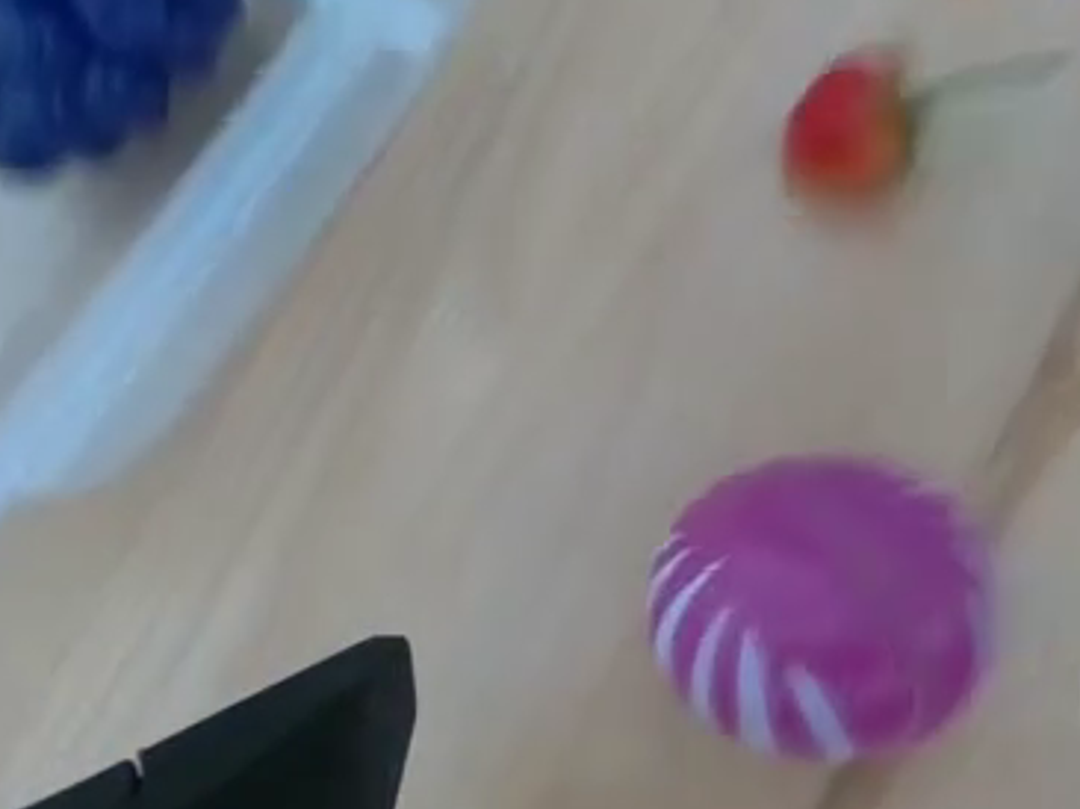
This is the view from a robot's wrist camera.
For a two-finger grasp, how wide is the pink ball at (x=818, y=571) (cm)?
about 5.2 cm
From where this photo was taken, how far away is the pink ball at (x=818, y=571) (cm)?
about 14.1 cm
